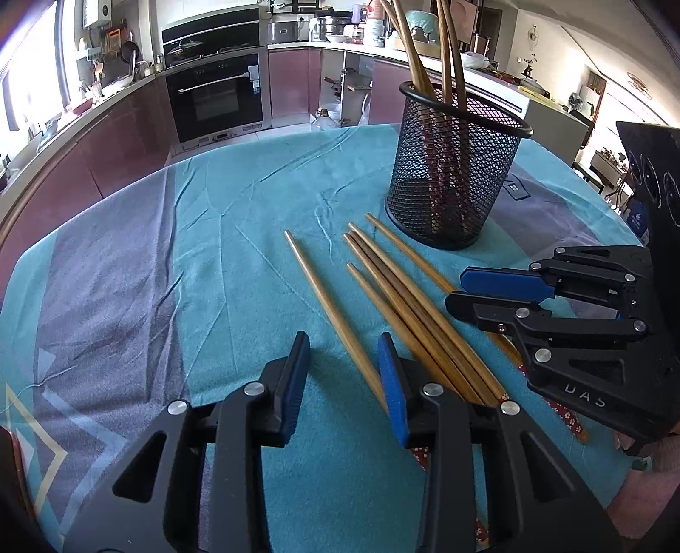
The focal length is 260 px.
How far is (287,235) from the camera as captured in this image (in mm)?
172

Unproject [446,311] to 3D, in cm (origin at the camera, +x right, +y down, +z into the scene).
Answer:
(6.1, 2.2, 14.3)

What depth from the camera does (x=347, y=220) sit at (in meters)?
0.186

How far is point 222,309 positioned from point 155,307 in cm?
4.8

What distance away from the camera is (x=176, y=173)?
20.6cm

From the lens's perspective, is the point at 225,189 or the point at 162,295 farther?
the point at 225,189

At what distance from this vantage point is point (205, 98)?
150.6 cm

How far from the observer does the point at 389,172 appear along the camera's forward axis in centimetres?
23.0

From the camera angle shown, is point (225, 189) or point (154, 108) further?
point (154, 108)

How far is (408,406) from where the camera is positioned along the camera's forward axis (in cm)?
7.2

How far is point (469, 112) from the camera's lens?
0.100 m

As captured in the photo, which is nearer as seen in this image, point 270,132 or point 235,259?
point 235,259

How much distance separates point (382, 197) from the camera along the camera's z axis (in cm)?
20.5

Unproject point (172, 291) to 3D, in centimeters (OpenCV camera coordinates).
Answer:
(-10.7, 1.1, 13.9)

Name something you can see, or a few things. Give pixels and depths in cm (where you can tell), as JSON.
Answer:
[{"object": "mesh cup", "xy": [454, 178]}, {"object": "oven", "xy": [216, 98], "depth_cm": 154.9}]

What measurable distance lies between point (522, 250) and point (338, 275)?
0.156 meters

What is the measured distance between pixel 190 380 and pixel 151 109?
2.214m

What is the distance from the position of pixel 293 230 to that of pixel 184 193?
0.118 m
